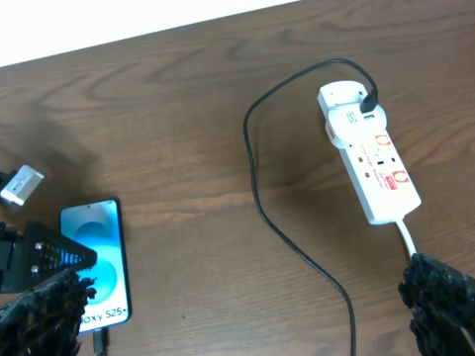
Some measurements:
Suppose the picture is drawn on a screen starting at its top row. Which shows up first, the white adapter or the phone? the white adapter
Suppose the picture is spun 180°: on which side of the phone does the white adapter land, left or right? left
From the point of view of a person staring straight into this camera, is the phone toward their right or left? right
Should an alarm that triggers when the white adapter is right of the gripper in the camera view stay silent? no
